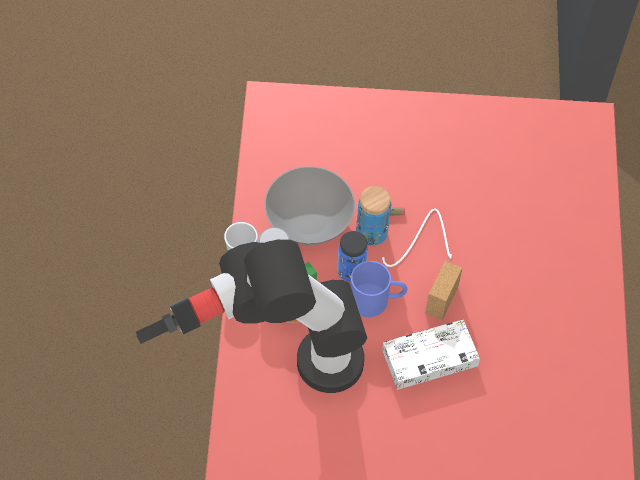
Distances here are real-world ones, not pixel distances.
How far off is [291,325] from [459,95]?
0.702 metres

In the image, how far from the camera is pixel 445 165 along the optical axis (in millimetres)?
3185

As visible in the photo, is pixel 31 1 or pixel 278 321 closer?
pixel 278 321

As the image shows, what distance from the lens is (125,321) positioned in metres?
3.812

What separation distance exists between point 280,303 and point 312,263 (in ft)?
1.744

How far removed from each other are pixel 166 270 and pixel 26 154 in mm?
557

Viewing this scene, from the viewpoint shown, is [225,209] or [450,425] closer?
[450,425]

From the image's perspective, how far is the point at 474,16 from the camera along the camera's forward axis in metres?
4.361

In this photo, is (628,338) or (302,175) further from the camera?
(628,338)

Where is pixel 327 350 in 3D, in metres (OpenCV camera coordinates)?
(0.014, 0.211, 2.744)

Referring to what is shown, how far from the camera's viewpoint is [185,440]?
11.959 feet

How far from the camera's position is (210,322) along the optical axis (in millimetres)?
3816

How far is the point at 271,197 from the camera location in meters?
3.080

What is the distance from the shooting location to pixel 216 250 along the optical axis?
392.8 centimetres

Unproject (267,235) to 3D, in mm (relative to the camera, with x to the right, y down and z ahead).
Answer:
(-107, -9, 2943)

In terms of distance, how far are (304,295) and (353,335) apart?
22.9cm

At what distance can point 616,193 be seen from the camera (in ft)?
10.361
